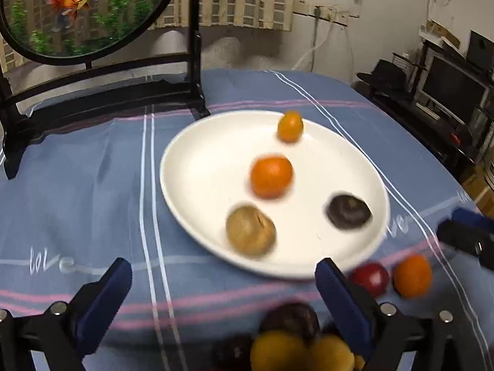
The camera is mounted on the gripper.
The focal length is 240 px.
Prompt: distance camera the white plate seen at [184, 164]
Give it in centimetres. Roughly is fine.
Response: 26 cm from the camera.

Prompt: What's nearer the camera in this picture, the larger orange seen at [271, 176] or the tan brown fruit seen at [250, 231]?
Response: The tan brown fruit is nearer.

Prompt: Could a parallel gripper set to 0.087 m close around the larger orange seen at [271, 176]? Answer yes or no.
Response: yes

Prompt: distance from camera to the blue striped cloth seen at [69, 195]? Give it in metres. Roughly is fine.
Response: 0.24 m, roughly.

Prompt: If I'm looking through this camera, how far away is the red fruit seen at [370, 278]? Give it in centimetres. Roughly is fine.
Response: About 16 cm.

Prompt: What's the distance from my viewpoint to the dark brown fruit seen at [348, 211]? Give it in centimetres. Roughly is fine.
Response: I'd estimate 21 cm.

